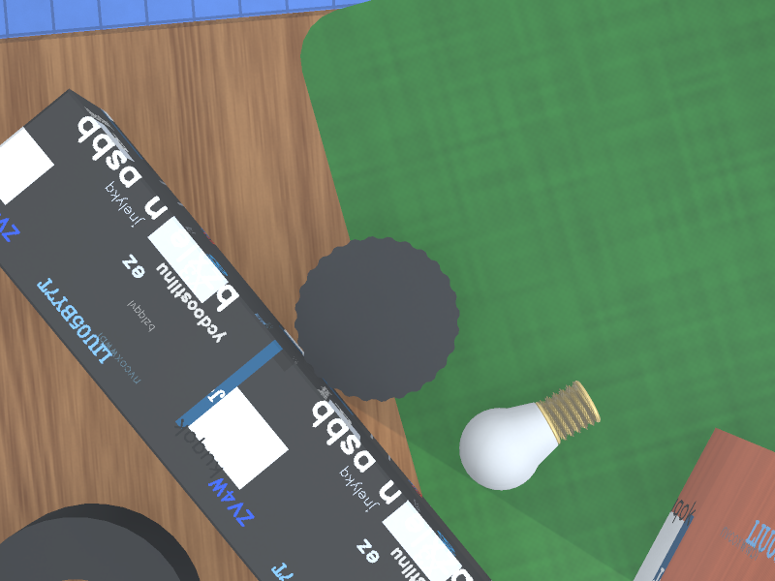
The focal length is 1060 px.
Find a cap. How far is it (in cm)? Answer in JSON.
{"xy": [377, 319], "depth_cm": 29.6}
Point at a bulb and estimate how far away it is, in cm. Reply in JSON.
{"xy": [522, 437], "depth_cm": 29.4}
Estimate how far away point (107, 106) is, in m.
0.316
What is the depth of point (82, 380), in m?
0.315
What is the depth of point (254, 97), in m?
0.316
